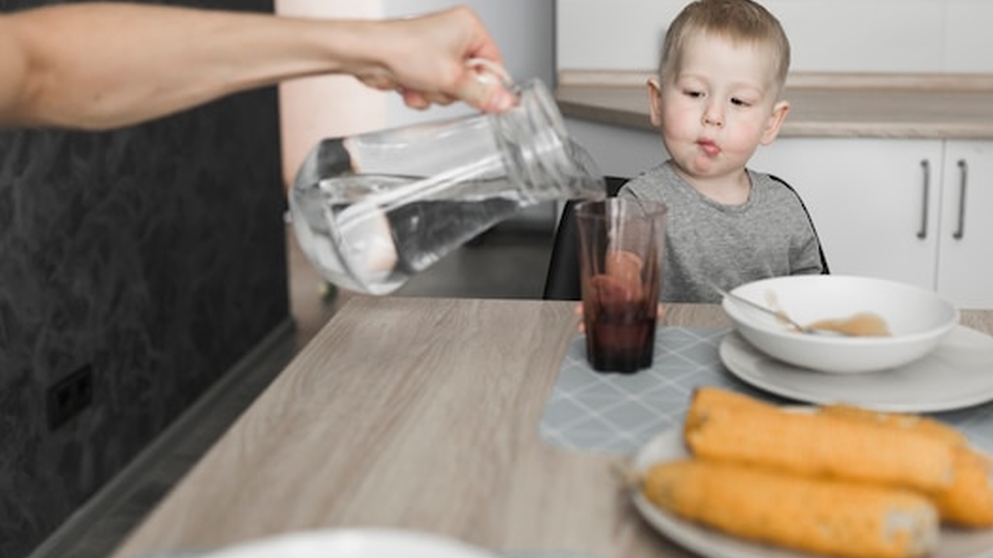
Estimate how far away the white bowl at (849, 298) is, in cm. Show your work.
Edge pixels: (727, 314), (960, 314)
Actual span ≈ 21.5 cm
Span in pixels = 960 - 727 = 233 px
Focal length ≈ 1200 px
Depth = focal length * actual span / span in pixels = 1200 * 21.5 / 233 = 110.7 cm
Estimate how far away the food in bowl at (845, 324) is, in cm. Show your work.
Edge pixels: (808, 326), (888, 326)
Actual span ≈ 7.3 cm
Span in pixels = 888 - 808 = 80 px
Depth = focal length * actual span / span in pixels = 1200 * 7.3 / 80 = 109.5 cm
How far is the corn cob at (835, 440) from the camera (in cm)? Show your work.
Edge pixels: (685, 418), (952, 476)
Actual span ≈ 16.6 cm
Span in pixels = sqrt((952 - 685)^2 + (476 - 418)^2) = 273 px
Depth = focal length * actual span / span in pixels = 1200 * 16.6 / 273 = 73.0 cm
